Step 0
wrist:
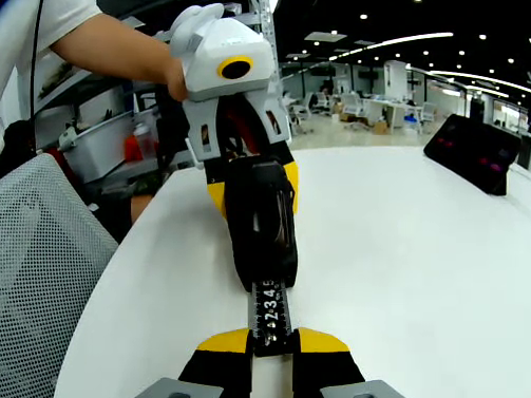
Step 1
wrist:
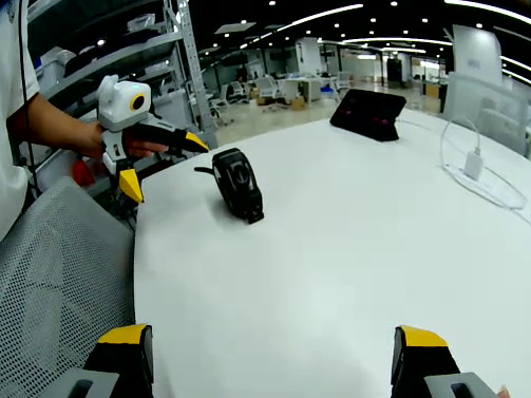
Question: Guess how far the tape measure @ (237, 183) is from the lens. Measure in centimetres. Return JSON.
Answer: {"value_cm": 29.5}

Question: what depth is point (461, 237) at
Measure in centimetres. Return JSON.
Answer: {"value_cm": 19.4}

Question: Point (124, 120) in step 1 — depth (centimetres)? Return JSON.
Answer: {"value_cm": 25.8}

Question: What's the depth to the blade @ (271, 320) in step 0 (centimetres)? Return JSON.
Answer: {"value_cm": 11.6}

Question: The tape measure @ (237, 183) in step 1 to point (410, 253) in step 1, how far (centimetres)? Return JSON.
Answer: {"value_cm": 23.0}

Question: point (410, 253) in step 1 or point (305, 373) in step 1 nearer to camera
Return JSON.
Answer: {"value": "point (305, 373) in step 1"}

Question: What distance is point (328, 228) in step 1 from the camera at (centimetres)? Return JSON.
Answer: {"value_cm": 25.4}

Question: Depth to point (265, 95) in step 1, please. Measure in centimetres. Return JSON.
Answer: {"value_cm": 473.9}

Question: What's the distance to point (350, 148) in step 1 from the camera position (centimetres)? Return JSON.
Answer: {"value_cm": 44.9}

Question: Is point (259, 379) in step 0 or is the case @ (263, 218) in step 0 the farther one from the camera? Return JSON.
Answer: {"value": "case @ (263, 218) in step 0"}

